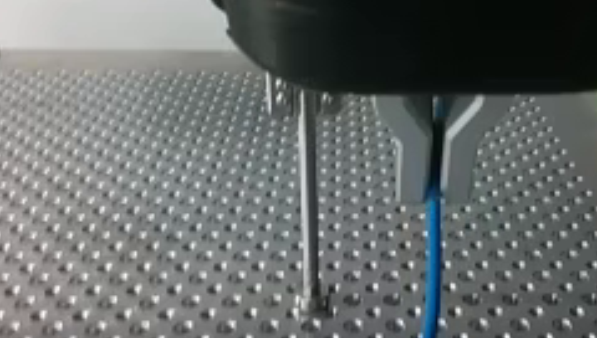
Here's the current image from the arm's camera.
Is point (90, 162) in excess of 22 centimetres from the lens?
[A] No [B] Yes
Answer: [B] Yes
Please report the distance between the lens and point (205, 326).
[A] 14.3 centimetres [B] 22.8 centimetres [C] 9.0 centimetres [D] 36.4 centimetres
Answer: [D] 36.4 centimetres
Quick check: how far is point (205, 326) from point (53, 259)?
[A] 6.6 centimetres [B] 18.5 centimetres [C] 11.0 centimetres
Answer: [C] 11.0 centimetres
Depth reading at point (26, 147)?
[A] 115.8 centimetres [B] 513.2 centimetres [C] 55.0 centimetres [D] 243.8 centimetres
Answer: [C] 55.0 centimetres
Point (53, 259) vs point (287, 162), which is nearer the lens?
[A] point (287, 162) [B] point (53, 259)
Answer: [B] point (53, 259)
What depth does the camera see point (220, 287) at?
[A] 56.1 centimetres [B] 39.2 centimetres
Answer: [B] 39.2 centimetres
